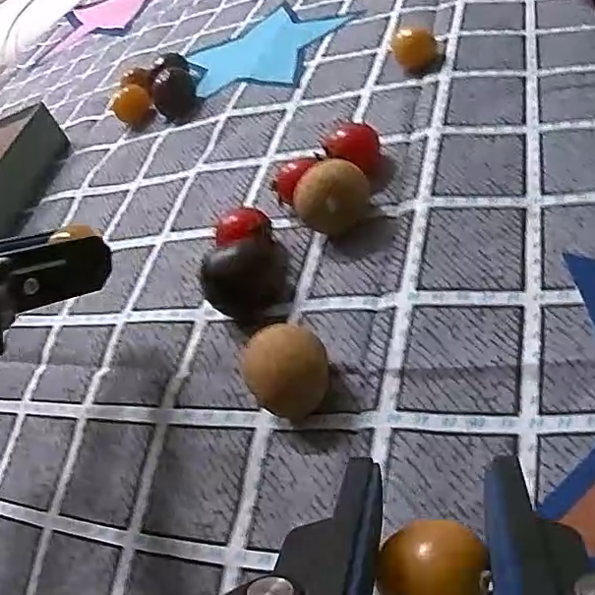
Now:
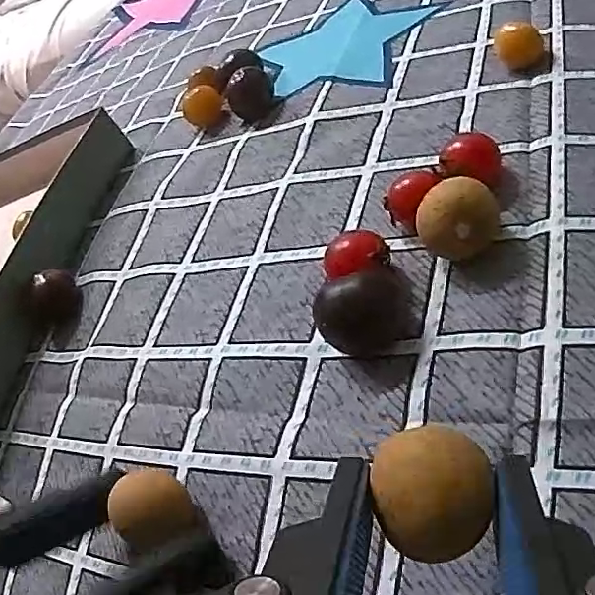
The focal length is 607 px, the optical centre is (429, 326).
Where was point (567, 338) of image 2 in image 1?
[419, 299]
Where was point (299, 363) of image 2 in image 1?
[188, 325]
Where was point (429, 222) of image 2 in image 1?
[304, 198]
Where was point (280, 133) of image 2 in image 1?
[196, 128]
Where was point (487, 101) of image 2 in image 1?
[379, 99]
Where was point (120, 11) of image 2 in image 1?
[71, 16]
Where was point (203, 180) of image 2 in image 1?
[125, 170]
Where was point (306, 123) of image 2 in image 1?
[219, 119]
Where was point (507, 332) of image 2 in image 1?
[367, 296]
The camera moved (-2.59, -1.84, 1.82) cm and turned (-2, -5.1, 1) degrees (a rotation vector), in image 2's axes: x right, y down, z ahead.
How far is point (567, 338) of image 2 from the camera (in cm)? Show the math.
In image 1: (419, 299)
Lens distortion: small
Without the rotation = (419, 299) rotated by (2, 5.1, -1) degrees = (472, 277)
Shift in x = 472 - 567 = -95 px
Pixels from centre = 472 - 429 = 43 px
Depth = (focal length * move right - pixels from centre * move ahead) / shift = (607 * (-2.59) - 43 * 1.82) / (-95) = (-1572.13 - 78.26) / (-95) = -1650.39 / (-95) = 17.4 cm
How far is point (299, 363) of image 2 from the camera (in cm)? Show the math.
In image 1: (188, 325)
Lens distortion: too large to triangulate
Depth by eye ~ 19.6 cm
